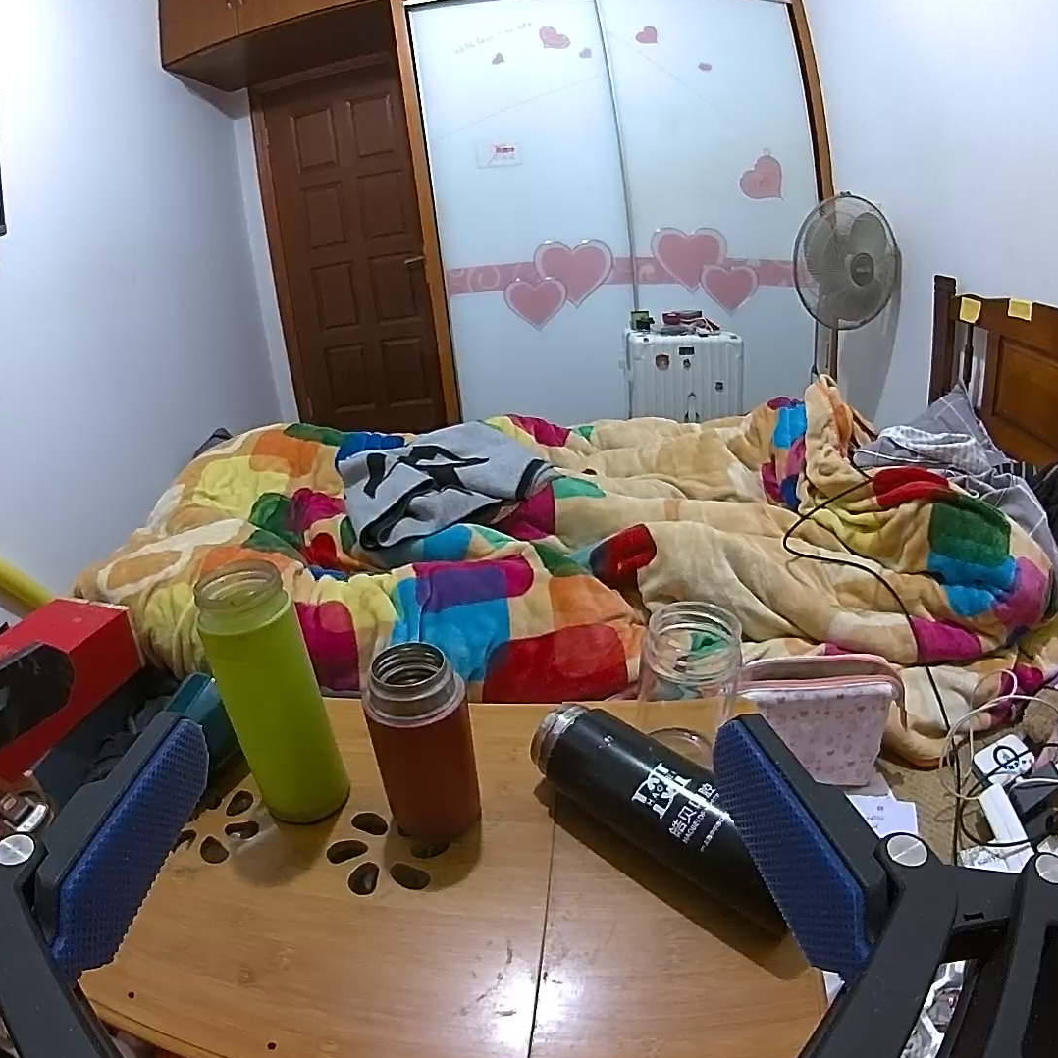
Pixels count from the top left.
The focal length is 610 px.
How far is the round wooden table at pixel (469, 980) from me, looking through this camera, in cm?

Around 26.8 centimeters

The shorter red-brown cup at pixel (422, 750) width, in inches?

Around 2.3 inches

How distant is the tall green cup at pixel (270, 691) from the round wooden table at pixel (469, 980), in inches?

Around 8.0 inches

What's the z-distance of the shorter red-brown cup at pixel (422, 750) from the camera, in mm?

Around 325 millimeters

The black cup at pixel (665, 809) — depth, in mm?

Around 300 millimeters

